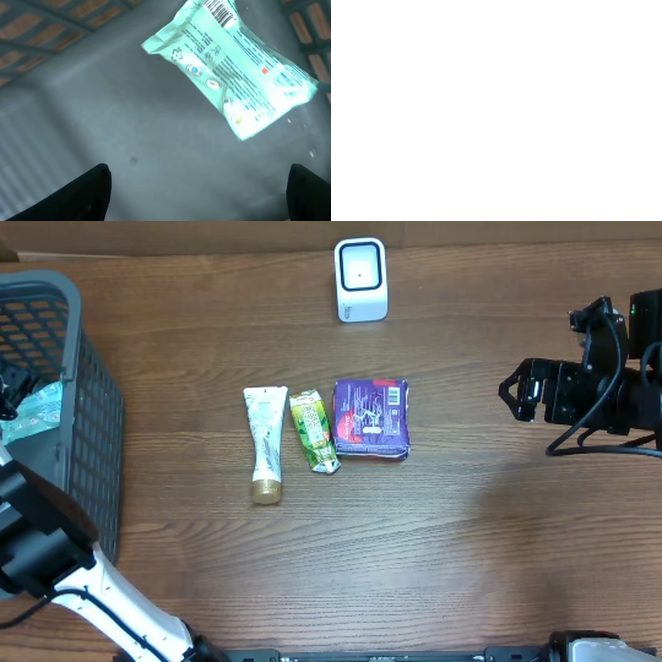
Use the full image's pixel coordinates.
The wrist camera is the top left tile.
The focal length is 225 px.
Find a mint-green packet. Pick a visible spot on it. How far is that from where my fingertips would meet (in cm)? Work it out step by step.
Where the fingertips would meet: at (193, 177), depth: about 9.5 cm
Mint-green packet: at (232, 55), depth: about 17.4 cm
Ahead = object depth - fingertip depth = 17.4 - 9.5 = 7.9 cm
Right of the fingertips: about 3.0 cm
Down from the fingertips: about -6.7 cm
Distance = sqrt(ahead^2 + right^2 + down^2) = sqrt(7.9^2 + 3.0^2 + (-6.7)^2) = 10.8 cm
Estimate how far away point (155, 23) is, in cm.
19.1
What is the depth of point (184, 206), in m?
0.224
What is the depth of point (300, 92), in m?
0.178
